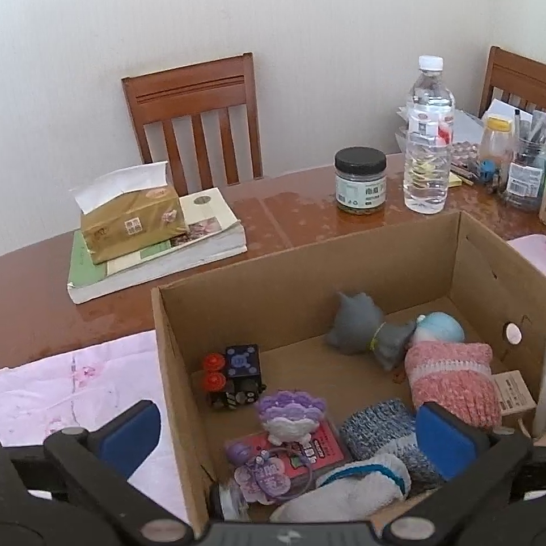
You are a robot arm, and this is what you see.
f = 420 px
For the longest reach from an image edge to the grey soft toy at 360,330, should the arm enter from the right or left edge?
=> Left.
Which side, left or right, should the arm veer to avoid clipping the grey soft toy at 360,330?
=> Left.
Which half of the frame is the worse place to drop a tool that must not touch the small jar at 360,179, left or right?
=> Right.
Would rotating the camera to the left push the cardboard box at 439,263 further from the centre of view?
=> Yes.
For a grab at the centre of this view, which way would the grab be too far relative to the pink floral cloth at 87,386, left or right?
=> Right.
